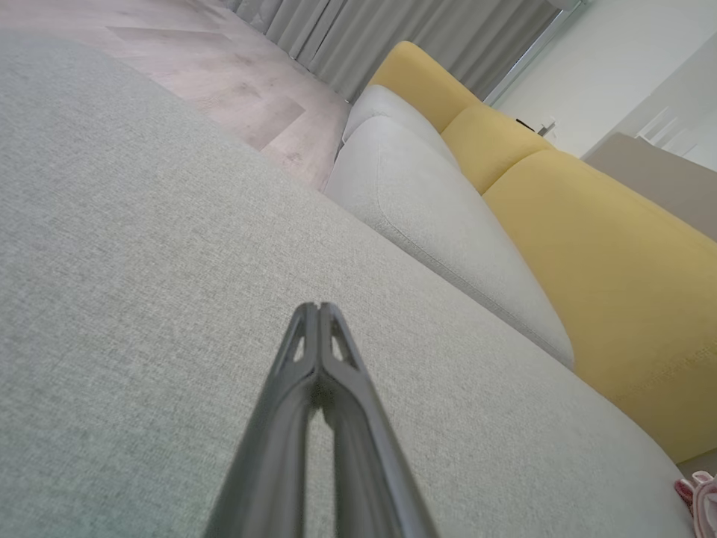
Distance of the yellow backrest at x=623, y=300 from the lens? 0.842 metres
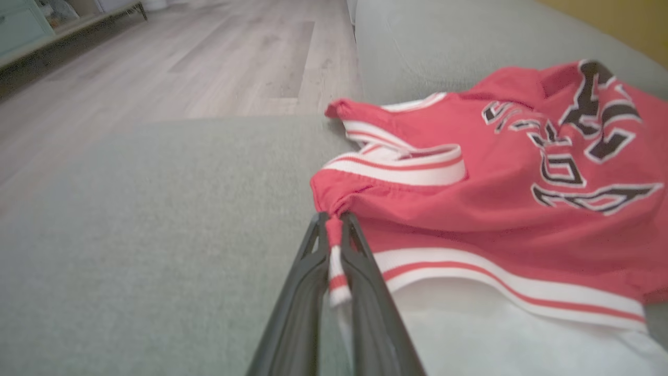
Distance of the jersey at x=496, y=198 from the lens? 0.127 metres
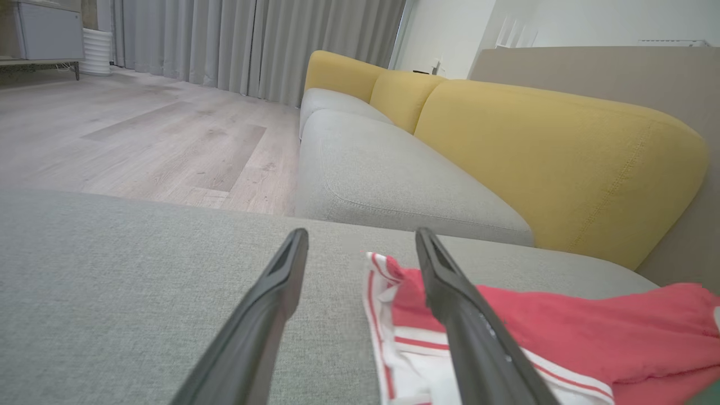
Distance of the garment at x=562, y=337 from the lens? 0.225 metres
